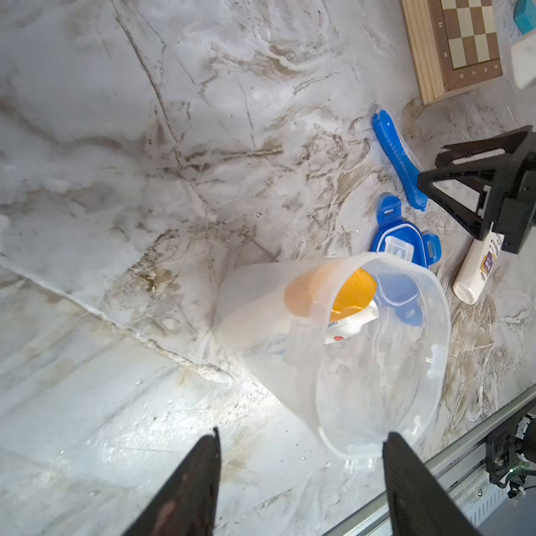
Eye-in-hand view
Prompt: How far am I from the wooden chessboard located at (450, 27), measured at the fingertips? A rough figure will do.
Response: 0.39 metres

